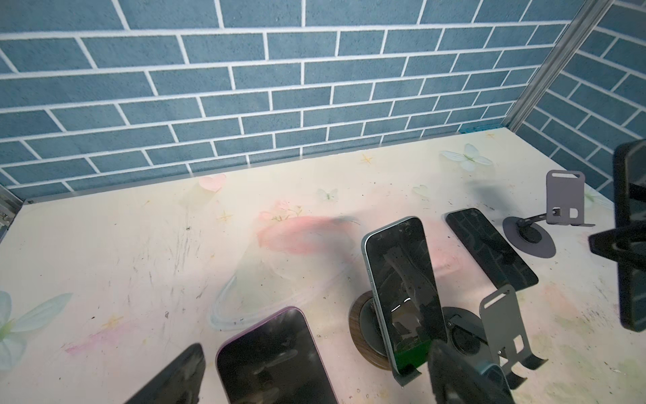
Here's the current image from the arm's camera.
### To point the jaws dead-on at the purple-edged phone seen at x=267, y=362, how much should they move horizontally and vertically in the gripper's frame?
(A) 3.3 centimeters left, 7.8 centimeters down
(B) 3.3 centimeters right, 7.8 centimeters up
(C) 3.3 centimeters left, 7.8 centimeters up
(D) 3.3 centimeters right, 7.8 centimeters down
(A) 3.3 centimeters left, 7.8 centimeters down

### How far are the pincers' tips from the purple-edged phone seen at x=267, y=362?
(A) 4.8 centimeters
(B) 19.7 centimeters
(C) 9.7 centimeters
(C) 9.7 centimeters

